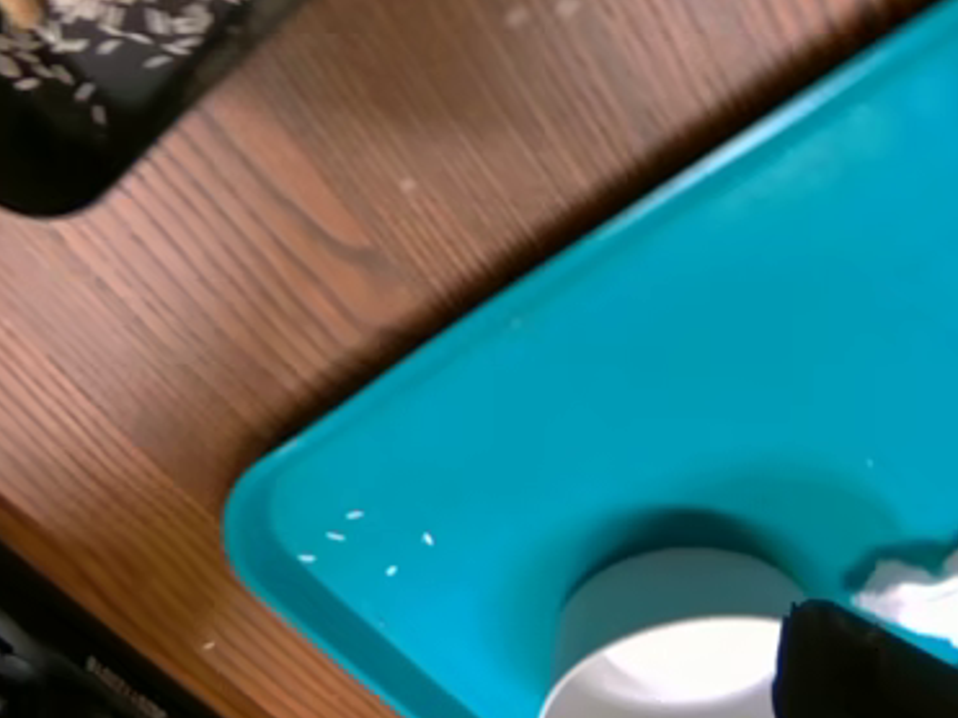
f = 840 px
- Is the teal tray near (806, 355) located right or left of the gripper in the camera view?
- Right
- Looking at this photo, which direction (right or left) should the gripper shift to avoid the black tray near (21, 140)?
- Right
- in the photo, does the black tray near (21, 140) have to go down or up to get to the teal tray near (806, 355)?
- Down
